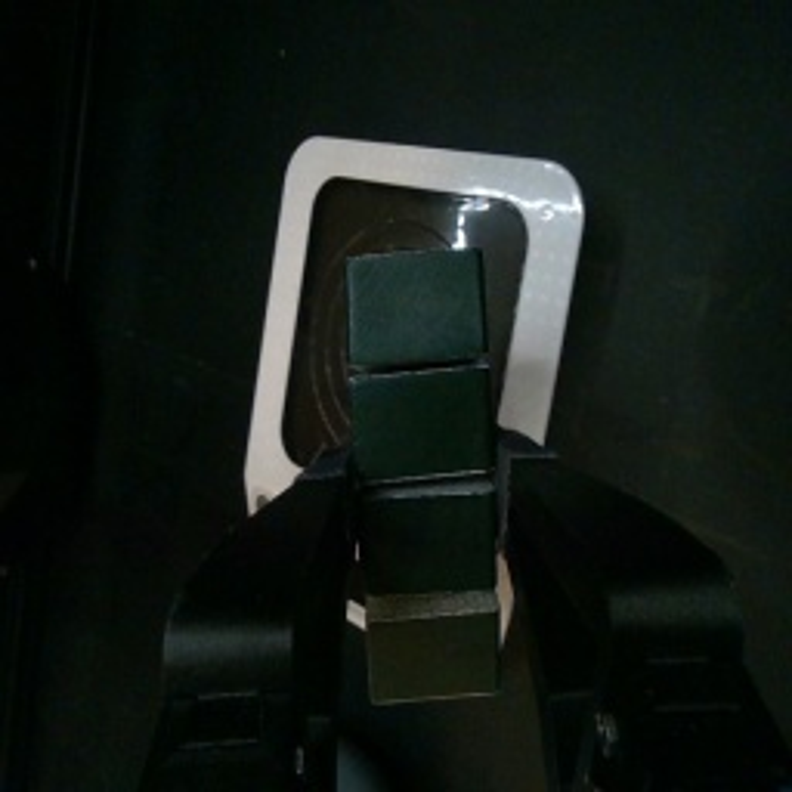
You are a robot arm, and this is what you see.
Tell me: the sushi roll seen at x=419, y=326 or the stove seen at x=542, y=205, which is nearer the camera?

The sushi roll is the nearer one.

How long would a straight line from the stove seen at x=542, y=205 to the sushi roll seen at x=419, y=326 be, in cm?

It comes to 10.6cm.

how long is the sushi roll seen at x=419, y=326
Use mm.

Best guess, 35mm.

